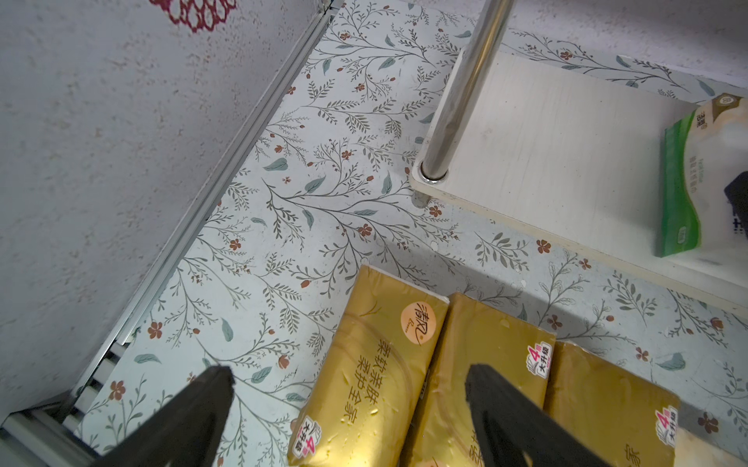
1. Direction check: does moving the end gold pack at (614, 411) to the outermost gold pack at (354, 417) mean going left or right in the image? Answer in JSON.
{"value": "left"}
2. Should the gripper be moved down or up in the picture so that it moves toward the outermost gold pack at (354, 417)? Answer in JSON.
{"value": "down"}
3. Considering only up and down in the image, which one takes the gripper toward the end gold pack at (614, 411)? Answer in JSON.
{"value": "down"}
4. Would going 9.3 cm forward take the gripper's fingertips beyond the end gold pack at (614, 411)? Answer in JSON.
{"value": true}
